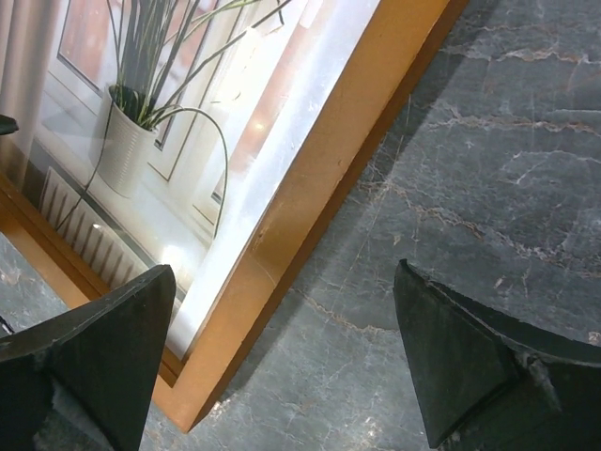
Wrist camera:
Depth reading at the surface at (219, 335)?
About 190 millimeters.
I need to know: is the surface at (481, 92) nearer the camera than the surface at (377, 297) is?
Yes.
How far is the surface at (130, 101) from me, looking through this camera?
About 214 millimeters.
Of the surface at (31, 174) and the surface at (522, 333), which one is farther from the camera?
The surface at (31, 174).
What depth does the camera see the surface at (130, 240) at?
About 237 millimeters.
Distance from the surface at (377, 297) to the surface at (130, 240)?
About 149 millimeters.
